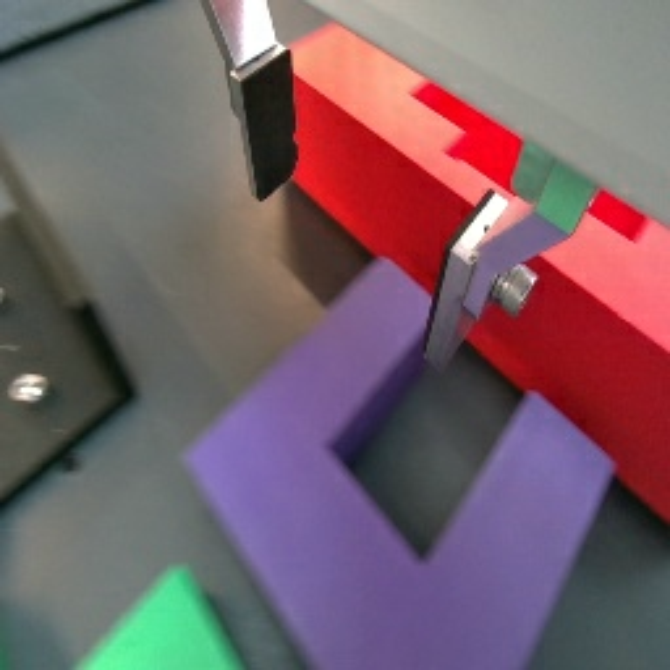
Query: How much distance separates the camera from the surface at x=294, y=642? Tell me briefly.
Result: 0.133 m from the camera.
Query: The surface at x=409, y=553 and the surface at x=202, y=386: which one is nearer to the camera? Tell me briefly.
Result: The surface at x=409, y=553, it seems.
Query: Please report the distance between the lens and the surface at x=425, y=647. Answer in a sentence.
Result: That's 0.107 m.
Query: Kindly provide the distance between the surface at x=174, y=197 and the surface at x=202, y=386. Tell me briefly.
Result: Approximately 0.101 m.
